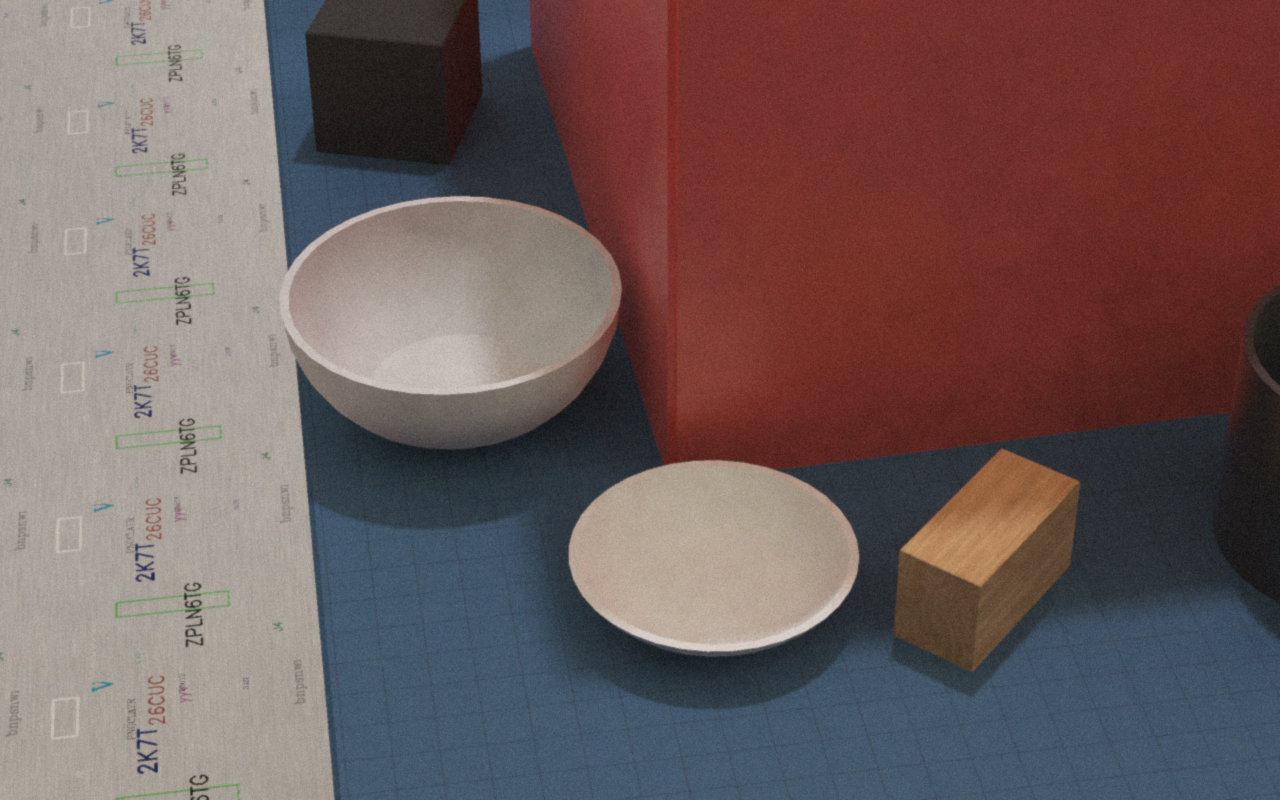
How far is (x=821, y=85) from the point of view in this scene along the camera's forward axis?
0.808 meters

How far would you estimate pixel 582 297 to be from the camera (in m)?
0.932

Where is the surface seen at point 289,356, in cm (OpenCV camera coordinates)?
(-28.7, -3.6, 217.7)

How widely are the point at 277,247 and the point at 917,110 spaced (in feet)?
5.036

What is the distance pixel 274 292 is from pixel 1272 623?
1.510 m

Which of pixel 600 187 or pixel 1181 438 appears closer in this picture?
pixel 1181 438

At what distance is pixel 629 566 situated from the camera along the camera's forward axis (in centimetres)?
85.2

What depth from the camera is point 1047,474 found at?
2.752 feet

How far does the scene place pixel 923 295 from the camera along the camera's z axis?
86.5 cm

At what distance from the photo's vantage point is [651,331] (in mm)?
891

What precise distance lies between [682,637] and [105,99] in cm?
178.5

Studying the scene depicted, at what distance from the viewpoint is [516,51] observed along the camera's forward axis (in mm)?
1119

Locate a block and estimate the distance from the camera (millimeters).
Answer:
(985,559), 807 millimeters

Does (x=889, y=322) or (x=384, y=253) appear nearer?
(x=889, y=322)

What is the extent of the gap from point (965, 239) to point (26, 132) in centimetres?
174.4

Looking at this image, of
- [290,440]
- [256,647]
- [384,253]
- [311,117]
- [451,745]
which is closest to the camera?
[451,745]

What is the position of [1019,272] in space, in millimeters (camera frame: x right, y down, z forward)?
(124, -42, 866)

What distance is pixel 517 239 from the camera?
0.947 meters
